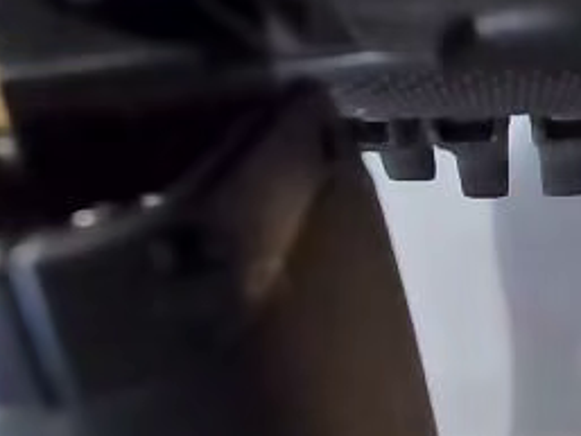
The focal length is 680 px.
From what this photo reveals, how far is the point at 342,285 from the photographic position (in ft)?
0.200

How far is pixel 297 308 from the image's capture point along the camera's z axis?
55 millimetres

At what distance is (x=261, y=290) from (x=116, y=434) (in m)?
0.013

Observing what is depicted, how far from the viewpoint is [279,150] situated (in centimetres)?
5.8

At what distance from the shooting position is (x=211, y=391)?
0.051 metres

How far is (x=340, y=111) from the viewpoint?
7.3 cm

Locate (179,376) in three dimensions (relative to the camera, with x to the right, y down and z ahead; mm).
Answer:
(-7, 11, 50)

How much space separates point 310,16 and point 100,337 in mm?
31

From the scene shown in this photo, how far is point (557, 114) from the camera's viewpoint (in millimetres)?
88

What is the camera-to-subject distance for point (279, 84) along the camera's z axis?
6.4 centimetres

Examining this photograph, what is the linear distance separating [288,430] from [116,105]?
29 millimetres

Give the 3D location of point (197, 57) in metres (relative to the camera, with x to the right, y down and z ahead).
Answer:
(-0.007, -0.013, 0.061)

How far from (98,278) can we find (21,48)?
0.076ft

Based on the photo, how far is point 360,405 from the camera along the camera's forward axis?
0.060 meters

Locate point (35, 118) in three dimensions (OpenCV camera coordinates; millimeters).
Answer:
(-19, -8, 61)

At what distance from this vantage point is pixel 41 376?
4.9 cm
